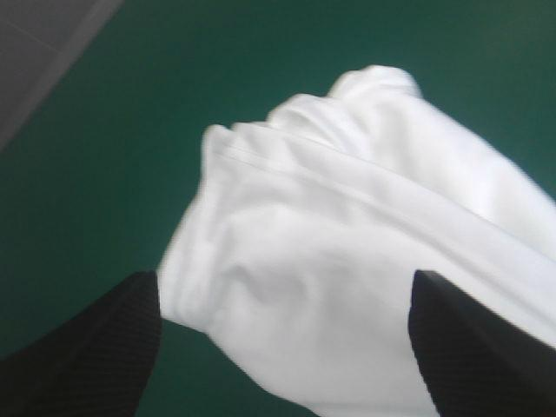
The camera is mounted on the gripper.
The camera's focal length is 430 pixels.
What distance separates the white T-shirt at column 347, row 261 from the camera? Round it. 25 centimeters
